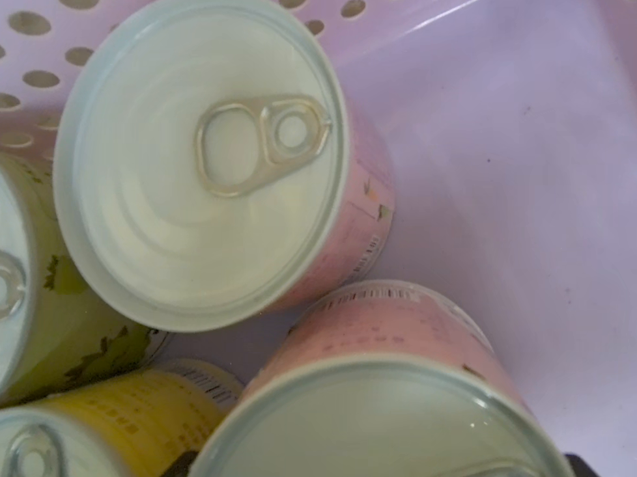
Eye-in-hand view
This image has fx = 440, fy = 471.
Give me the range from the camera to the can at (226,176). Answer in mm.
About 101 mm

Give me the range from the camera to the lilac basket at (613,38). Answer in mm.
About 141 mm

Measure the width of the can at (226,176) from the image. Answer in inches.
About 2.9 in

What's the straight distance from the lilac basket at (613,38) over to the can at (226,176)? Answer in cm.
About 12.7 cm

